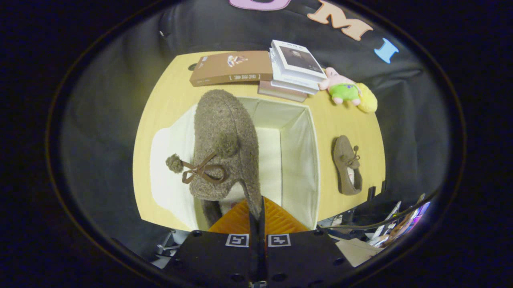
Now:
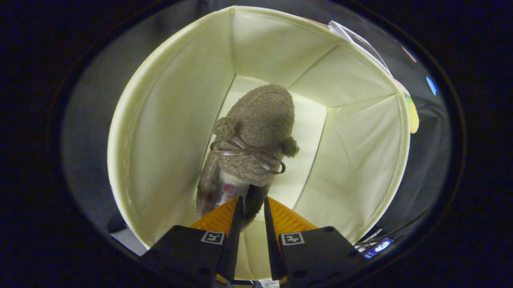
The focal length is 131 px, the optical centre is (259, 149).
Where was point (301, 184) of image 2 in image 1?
[279, 180]
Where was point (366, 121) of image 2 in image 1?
[296, 130]
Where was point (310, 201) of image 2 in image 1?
[287, 189]
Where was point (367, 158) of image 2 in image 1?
[302, 152]
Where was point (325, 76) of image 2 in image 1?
[262, 115]
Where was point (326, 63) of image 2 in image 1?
[257, 110]
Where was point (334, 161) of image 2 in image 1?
[289, 160]
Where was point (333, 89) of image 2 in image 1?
[271, 119]
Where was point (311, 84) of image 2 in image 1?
[258, 120]
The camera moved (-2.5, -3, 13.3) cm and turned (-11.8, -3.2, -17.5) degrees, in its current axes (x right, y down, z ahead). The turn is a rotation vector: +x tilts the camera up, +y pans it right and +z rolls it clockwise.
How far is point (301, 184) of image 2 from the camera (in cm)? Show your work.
Match in image 1: (279, 180)
Lens distortion: too large to triangulate
Depth by eye ≈ 22.0 cm
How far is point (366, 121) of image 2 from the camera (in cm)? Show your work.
Match in image 1: (296, 130)
Lens distortion: too large to triangulate
Depth by eye ≈ 12.6 cm
